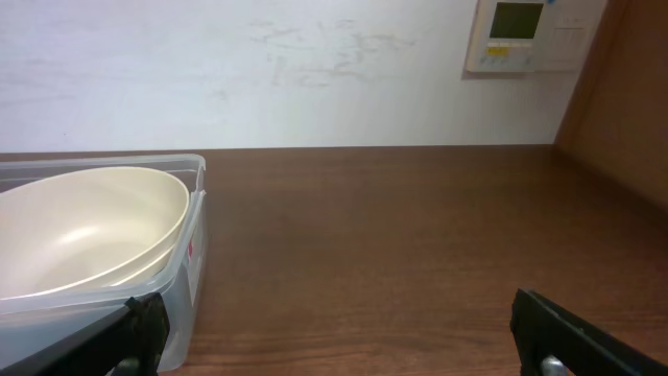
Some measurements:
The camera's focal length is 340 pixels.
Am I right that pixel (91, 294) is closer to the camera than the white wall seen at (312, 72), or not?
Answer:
yes
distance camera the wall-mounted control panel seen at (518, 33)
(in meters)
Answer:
0.559 meters
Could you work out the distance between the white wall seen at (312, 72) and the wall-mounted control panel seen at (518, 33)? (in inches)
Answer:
13.7 inches
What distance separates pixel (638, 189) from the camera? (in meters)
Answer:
0.526 meters
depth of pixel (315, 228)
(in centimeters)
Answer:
41.2 centimeters
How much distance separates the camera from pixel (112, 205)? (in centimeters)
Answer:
32.8 centimeters
